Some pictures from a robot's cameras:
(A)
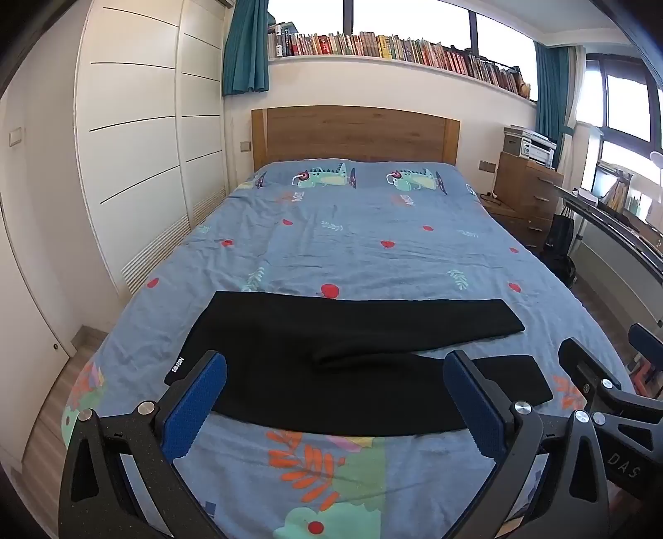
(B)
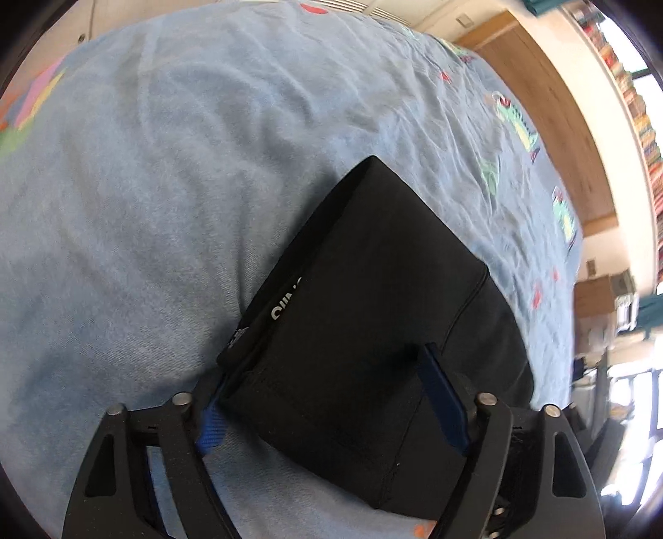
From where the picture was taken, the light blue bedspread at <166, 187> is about 0.09 m away.
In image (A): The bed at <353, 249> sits 0.79 m from the camera.
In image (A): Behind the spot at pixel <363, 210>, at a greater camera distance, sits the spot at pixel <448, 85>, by 0.35 m.
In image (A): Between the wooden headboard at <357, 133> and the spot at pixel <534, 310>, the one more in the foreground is the spot at pixel <534, 310>.
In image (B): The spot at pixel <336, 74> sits 0.17 m from the camera.
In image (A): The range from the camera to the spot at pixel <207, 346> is 0.45 m.
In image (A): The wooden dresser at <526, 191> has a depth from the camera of 1.48 m.
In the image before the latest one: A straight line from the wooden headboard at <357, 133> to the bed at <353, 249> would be 1.36 m long.
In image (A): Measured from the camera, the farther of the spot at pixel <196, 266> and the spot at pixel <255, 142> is the spot at pixel <255, 142>.
